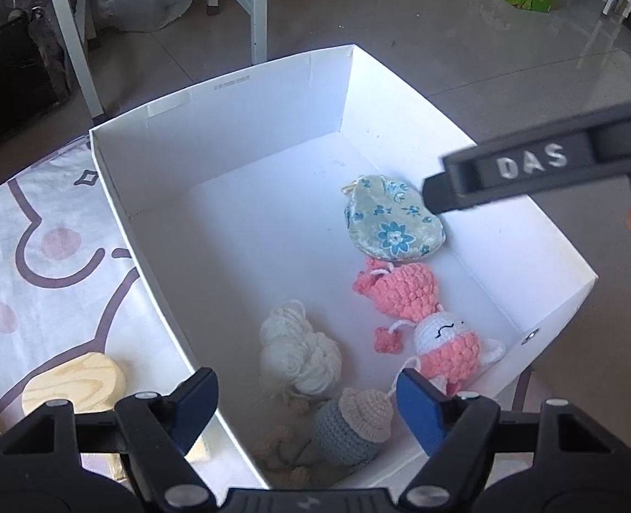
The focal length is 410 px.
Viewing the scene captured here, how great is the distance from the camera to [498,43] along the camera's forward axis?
0.99 meters

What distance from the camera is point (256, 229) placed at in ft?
1.23

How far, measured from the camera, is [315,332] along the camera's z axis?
0.30m

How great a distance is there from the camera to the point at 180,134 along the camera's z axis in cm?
33.4

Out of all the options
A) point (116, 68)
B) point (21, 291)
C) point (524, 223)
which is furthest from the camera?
point (116, 68)

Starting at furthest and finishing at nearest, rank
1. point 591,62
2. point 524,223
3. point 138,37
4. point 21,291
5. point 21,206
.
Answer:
point 591,62 > point 138,37 > point 21,206 > point 21,291 > point 524,223

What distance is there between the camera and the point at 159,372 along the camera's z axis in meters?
0.30

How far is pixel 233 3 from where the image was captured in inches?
38.03

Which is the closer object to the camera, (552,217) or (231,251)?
(231,251)

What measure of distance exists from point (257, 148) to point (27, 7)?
65.1 cm

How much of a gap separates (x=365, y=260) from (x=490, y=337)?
0.435 ft

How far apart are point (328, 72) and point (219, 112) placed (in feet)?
0.38

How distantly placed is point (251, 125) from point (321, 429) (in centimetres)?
27.8

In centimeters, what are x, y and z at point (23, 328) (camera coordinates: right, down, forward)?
(-26.8, 6.2, 30.2)

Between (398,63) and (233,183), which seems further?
(398,63)

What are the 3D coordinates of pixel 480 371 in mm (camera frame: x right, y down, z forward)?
(130, 89, 293)

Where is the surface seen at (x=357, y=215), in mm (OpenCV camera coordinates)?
(37, -36, 355)

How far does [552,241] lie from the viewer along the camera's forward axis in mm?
270

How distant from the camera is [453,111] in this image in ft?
2.53

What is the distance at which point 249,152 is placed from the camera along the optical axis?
40.2cm

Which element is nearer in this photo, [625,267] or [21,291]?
[21,291]

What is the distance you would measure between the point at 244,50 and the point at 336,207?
2.067 feet

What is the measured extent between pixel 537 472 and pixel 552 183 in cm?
7.6
